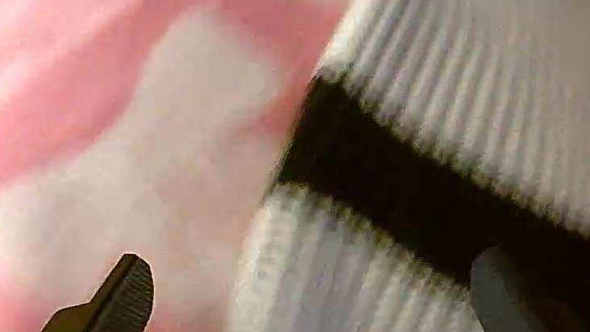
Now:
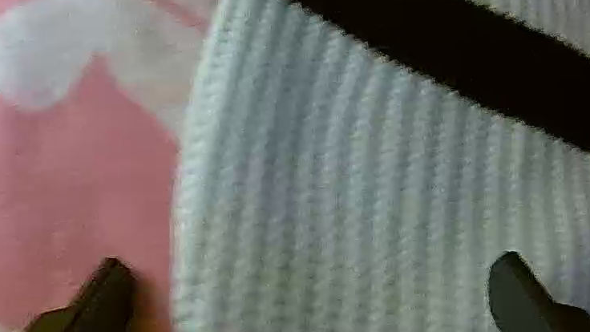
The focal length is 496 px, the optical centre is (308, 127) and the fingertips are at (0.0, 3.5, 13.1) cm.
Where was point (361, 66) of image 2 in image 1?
[399, 289]
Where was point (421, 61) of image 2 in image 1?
[460, 273]
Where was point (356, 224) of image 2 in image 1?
out of view
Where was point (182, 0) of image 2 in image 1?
[213, 195]
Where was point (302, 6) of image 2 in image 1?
[346, 224]
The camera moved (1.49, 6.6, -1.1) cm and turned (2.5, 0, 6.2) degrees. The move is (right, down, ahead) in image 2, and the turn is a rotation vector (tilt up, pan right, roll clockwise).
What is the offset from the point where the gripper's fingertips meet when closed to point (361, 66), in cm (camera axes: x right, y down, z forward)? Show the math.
In image 1: (399, 289)
Lens distortion: small
Without the rotation = (399, 289) rotated by (-2.5, 0, -6.2) degrees = (419, 302)
Shift in y = 302 - 66 = 236 px
Pixels from centre = 302 - 127 = 175 px
Depth = (focal length * move down - pixels from centre * move ahead) / shift = (496 * 6.6 - 175 * (-1.1)) / 236 = (3273.6 - (-192.5)) / 236 = 3466.1 / 236 = 14.7 cm
Right of the camera = (x - centre x) * depth / focal length = (361 - 308) * 14.7 / 496 = 1.6 cm
Down from the camera = (y - centre y) * depth / focal length = (66 - 127) * 14.7 / 496 = -1.8 cm
Offset = (right, down, depth) - fingertips = (1.6, -1.8, 14.7) - (0.0, 3.5, 13.1) = (1.6, -5.3, 1.6) cm
Between the fingers? no
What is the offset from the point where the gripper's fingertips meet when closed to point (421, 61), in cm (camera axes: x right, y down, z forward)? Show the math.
In image 1: (460, 273)
Lens distortion: noticeable, but triangulation still works here
Without the rotation = (460, 273) rotated by (-2.5, 0, -6.2) degrees = (478, 279)
Shift in y = 279 - 61 = 218 px
Pixels from centre = 279 - 127 = 152 px
Depth = (focal length * move down - pixels from centre * move ahead) / shift = (496 * 6.6 - 152 * (-1.1)) / 218 = (3273.6 - (-167.2)) / 218 = 3440.8 / 218 = 15.8 cm
Right of the camera = (x - centre x) * depth / focal length = (421 - 308) * 15.8 / 496 = 3.6 cm
Down from the camera = (y - centre y) * depth / focal length = (61 - 127) * 15.8 / 496 = -2.1 cm
Offset = (right, down, depth) - fingertips = (3.6, -2.1, 15.8) - (0.0, 3.5, 13.1) = (3.6, -5.6, 2.7) cm
Between the fingers? no
